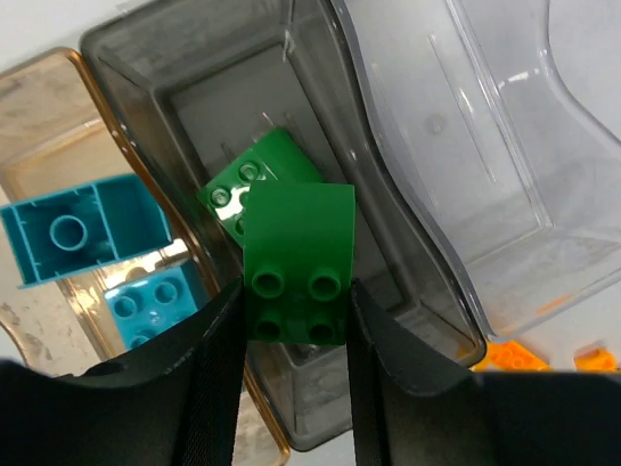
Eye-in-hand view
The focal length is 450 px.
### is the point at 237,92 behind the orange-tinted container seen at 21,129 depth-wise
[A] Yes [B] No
[A]

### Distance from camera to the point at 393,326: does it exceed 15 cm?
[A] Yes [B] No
[B]

